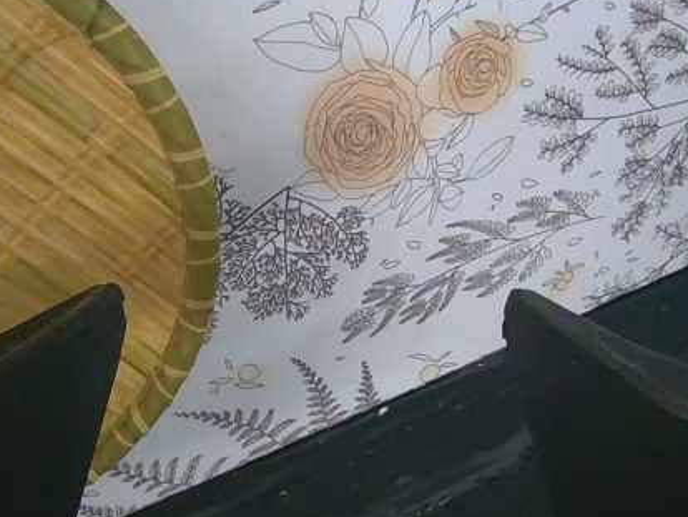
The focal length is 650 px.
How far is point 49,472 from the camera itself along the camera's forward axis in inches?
4.33

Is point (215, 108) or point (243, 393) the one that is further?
point (243, 393)

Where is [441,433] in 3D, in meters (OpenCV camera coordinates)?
(0.040, 0.072, 0.274)

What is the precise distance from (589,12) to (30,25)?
16.9cm

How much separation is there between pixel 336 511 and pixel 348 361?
0.07 metres

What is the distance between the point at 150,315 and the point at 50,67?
0.233ft

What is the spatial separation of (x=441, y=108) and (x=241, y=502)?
16.3 cm

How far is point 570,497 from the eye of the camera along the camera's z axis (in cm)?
11.8

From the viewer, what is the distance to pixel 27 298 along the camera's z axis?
173 millimetres

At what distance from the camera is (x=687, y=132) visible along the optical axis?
251 millimetres

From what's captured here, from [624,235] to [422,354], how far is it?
0.09m

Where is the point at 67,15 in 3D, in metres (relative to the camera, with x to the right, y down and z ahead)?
(-0.061, -0.053, 0.138)

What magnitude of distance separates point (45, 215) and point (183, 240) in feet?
0.12

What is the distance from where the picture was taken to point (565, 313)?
0.13 metres

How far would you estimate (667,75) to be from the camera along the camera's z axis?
23.5 cm

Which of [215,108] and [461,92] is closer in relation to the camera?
[215,108]

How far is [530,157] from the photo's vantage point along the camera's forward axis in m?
0.23

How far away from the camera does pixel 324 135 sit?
0.20 m

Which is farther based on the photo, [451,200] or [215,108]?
[451,200]

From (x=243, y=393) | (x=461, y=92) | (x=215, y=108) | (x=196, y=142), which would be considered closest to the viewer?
(x=196, y=142)

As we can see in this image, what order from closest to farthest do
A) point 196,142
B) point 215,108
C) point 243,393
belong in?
point 196,142, point 215,108, point 243,393

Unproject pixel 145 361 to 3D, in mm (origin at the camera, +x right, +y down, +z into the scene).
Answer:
(-57, 29, 186)

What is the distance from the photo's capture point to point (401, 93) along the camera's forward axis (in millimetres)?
200
